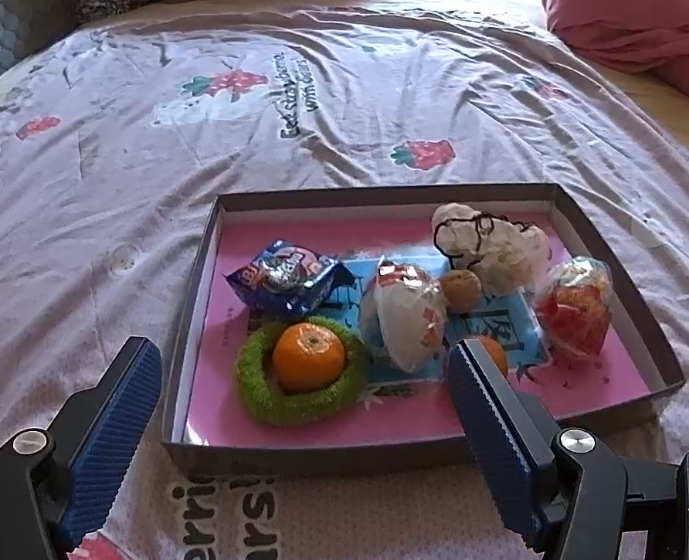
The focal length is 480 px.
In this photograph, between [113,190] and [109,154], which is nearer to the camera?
[113,190]

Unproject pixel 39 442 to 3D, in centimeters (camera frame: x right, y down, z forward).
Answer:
(-5.4, 3.2, 7.0)

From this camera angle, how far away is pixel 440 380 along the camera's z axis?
0.280 meters

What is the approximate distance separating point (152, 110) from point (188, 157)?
0.134m

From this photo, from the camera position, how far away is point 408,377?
0.282m

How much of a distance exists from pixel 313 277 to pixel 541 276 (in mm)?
151

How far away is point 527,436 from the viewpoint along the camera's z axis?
0.082 metres

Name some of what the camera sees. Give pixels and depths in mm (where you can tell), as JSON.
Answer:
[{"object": "walnut", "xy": [462, 290], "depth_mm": 302}, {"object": "white wrapped egg", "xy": [406, 316], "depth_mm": 260}, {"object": "shallow box tray", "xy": [418, 451], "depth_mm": 222}, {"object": "blue snack packet", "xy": [286, 281], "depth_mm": 300}, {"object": "red wrapped egg", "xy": [576, 312], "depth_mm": 265}, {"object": "green ring", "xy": [256, 389]}]

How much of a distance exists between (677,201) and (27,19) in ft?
4.150

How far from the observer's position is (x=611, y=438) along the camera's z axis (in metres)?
0.247

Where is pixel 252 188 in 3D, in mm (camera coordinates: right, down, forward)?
(-85, -83, 428)

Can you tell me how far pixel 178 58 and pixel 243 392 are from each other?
599mm

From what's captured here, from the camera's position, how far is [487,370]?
4.11 inches

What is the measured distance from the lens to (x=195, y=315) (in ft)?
0.984

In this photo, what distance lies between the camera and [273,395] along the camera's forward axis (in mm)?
253

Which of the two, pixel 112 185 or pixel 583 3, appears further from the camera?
pixel 583 3

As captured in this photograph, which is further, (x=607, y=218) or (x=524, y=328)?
(x=607, y=218)

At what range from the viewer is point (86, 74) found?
0.622m
